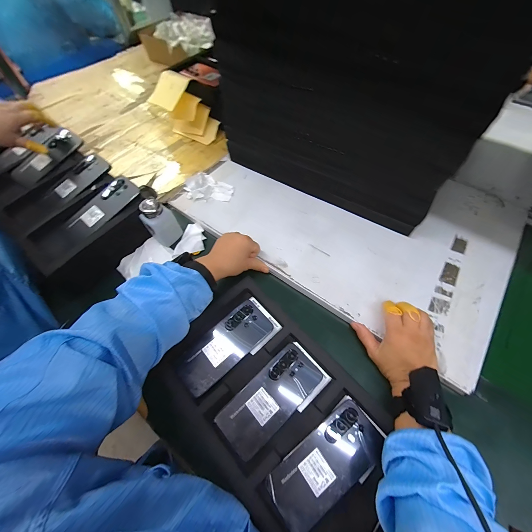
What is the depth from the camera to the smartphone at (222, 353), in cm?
42.2
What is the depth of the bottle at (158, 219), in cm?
51.1
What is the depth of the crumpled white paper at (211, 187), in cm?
60.1
